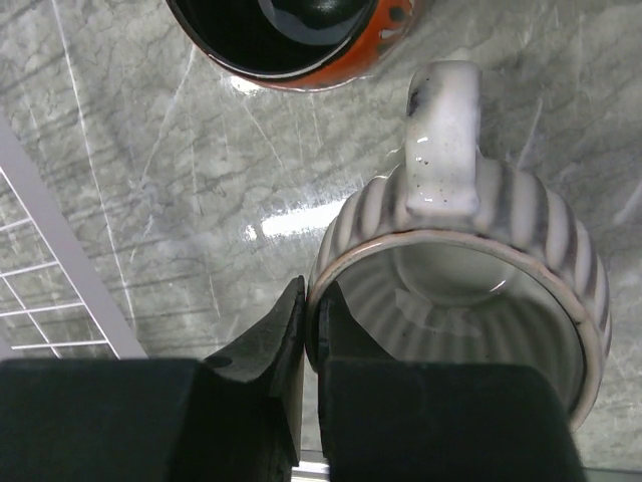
- real distance point x=108, y=116 to point x=125, y=152 (cm): 2
- camera-to-point x=287, y=17 distance (cm): 15
- point x=363, y=231 depth estimate (cm): 11
- Euclidean distance point x=47, y=277 to point x=205, y=128 (cm): 21
- point x=125, y=152 range from camera (cm): 22
- point x=205, y=128 vs point x=25, y=316 nearer: point x=205, y=128
- closer: point x=108, y=116 or point x=47, y=277: point x=108, y=116
